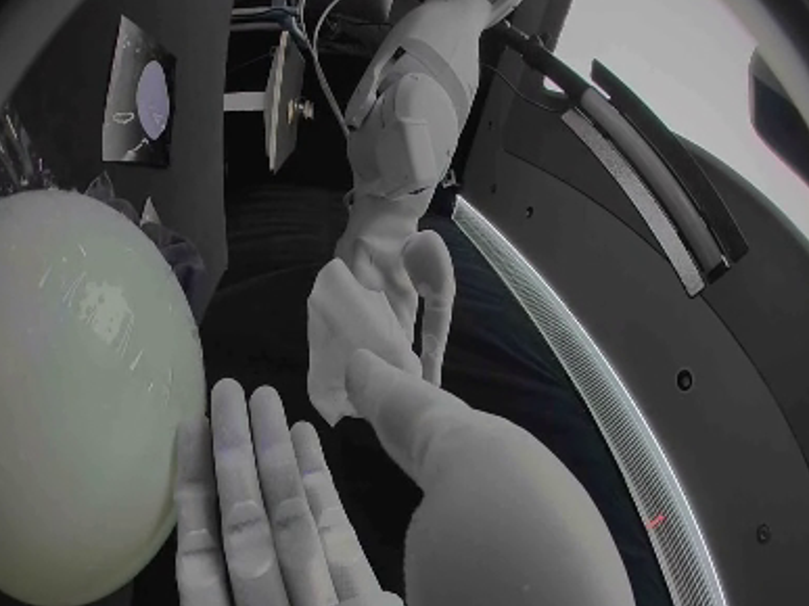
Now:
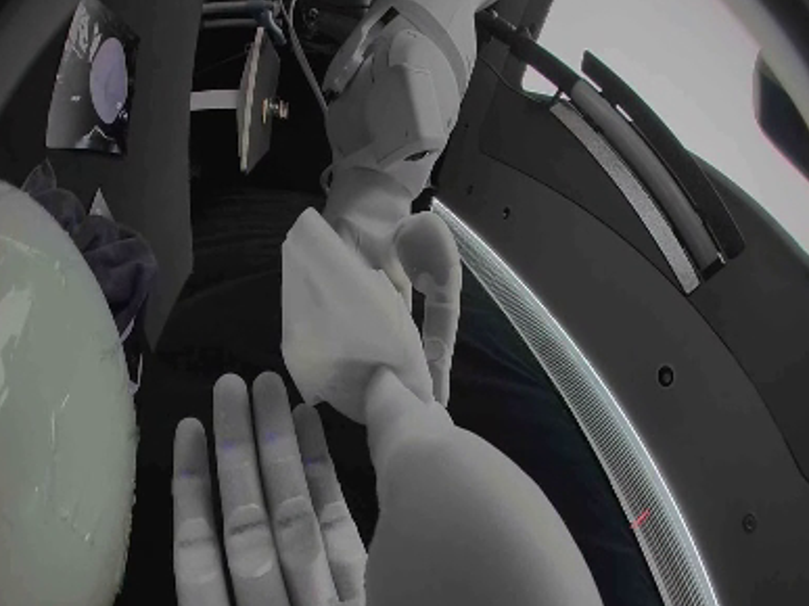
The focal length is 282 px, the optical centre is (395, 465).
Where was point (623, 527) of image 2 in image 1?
[638, 530]
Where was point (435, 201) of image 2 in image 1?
[460, 199]
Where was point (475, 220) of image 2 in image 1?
[498, 218]
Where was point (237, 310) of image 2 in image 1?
[266, 303]
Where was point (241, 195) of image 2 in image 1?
[269, 192]
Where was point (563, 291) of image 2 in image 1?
[584, 291]
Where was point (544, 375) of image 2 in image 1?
[564, 373]
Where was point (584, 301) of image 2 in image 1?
[604, 302]
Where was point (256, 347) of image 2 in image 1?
[285, 341]
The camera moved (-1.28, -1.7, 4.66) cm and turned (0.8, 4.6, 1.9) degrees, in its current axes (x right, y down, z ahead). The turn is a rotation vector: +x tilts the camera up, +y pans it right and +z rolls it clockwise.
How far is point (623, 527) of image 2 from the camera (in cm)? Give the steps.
Match in image 1: (638, 530)
Lens distortion: too large to triangulate
Estimated depth ≈ 100.7 cm
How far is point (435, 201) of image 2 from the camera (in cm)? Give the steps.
Match in image 1: (460, 199)
Lens distortion: too large to triangulate
Estimated depth ≈ 212.8 cm
